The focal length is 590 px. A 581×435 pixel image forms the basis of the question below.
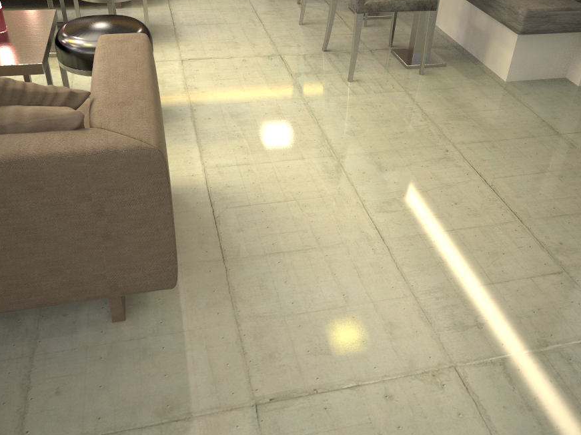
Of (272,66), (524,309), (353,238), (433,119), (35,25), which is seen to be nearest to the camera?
(524,309)

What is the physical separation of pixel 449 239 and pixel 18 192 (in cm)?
147

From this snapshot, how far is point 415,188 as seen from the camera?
2450 mm

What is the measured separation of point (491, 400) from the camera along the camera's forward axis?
1652mm

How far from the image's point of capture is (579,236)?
7.34 ft

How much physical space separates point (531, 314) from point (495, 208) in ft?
1.88

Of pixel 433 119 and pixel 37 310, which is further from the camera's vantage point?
pixel 433 119

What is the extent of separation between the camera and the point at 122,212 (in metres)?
1.54

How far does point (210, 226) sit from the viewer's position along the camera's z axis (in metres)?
2.20

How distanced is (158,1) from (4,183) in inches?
125

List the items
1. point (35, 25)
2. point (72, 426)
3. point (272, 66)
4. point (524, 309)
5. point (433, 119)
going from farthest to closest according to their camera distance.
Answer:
point (272, 66) → point (433, 119) → point (35, 25) → point (524, 309) → point (72, 426)

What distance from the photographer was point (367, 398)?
1644mm

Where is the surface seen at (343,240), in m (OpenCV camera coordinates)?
(0.20, 0.08, 2.17)

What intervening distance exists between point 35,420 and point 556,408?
4.53 ft

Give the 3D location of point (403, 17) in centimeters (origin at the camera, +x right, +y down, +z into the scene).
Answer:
(81, -144, 415)

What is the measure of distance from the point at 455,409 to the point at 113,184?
1086mm

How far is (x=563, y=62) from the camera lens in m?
3.35

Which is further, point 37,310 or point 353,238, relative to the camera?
point 353,238

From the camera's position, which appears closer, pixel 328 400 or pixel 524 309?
pixel 328 400

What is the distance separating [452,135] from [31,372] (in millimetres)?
2053

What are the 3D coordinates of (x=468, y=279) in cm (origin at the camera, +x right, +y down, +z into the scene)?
(61, 21, 203)

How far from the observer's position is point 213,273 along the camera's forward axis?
2006mm

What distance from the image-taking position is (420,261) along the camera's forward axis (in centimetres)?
209
